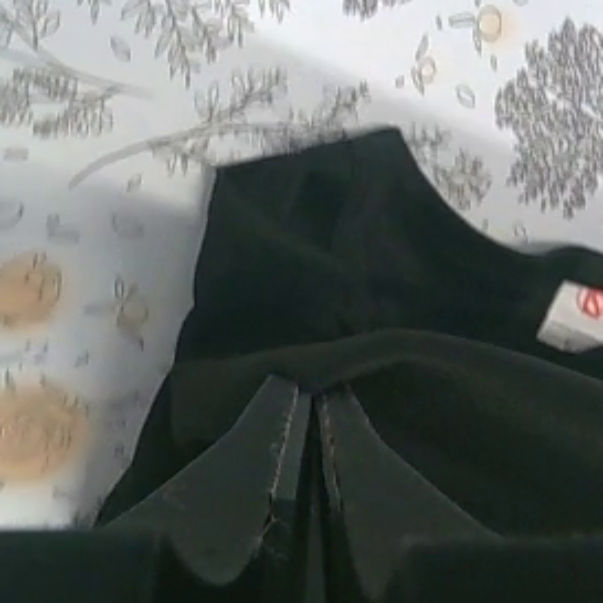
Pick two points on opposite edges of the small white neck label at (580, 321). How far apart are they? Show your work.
Actual size ≈ 2.4 cm
Edges: (570, 352), (592, 287)
Size in pixels = √((592 - 570)² + (352 - 287)²) = 69 px
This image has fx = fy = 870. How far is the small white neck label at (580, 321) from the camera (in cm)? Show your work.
Distance from the camera = focal length × actual size / size in pixels = 870 × 2.4 / 69 = 30.3 cm
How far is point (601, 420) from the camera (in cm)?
24.6
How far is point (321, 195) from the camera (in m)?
0.245
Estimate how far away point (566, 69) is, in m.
0.277
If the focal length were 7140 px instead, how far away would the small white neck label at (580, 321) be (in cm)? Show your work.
Distance from the camera = focal length × actual size / size in pixels = 7140 × 2.4 / 69 = 248.3 cm
